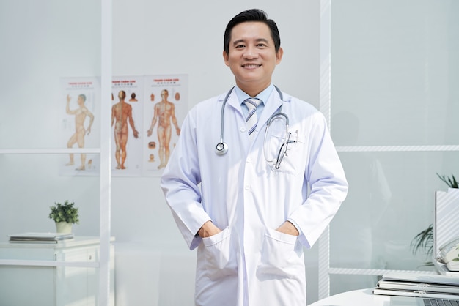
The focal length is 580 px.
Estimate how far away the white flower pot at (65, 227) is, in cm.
352.1
